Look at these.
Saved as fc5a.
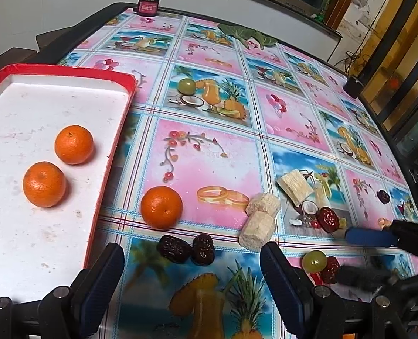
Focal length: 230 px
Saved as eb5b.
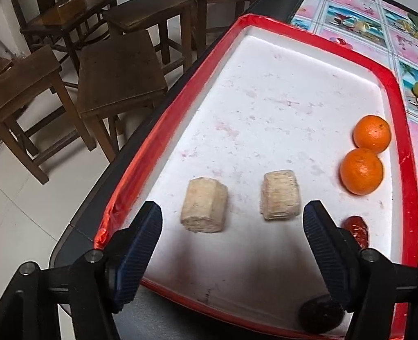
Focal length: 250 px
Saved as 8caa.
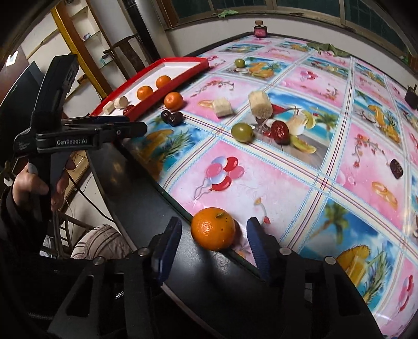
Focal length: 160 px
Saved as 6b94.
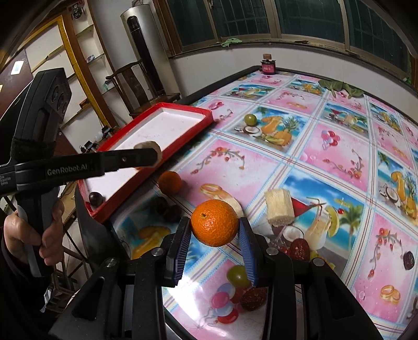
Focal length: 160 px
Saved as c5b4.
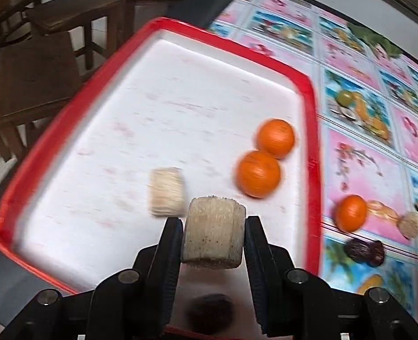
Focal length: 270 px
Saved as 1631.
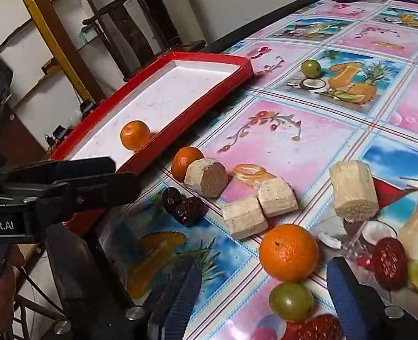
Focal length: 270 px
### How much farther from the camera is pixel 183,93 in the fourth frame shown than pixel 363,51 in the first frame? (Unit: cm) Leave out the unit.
82.5

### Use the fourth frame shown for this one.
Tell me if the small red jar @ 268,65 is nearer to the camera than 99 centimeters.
yes

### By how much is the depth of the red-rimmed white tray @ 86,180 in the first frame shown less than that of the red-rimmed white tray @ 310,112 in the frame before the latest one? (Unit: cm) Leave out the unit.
10.1

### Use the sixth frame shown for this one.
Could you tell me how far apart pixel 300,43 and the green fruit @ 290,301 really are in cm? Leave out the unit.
39.7

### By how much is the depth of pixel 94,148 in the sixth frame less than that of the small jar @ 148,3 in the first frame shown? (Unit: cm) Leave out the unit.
10.7

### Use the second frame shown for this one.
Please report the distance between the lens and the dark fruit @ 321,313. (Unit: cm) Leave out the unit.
12.0

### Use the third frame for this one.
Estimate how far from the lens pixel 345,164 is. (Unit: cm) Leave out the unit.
14.4

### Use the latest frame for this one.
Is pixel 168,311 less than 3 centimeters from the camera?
no

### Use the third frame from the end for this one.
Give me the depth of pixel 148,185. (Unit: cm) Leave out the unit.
25.4

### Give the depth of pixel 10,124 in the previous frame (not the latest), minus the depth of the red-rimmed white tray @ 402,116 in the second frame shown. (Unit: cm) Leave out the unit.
36.2

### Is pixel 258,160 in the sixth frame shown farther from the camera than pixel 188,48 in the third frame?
no

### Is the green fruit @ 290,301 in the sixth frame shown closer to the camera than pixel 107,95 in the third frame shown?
yes

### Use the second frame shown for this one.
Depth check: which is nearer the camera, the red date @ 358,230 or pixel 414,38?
red date @ 358,230

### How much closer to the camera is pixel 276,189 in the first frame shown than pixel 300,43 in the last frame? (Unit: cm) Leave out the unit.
13.4

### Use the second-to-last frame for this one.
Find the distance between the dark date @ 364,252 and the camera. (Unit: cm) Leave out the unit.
20.4

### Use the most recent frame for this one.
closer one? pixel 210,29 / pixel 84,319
pixel 84,319

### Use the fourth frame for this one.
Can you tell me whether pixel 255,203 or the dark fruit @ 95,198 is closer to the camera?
pixel 255,203

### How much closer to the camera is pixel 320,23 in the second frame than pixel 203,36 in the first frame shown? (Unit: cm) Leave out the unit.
15.4

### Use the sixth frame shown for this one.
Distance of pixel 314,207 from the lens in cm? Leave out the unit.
18.2

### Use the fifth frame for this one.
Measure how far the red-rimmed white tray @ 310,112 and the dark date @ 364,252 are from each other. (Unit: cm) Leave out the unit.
15.9

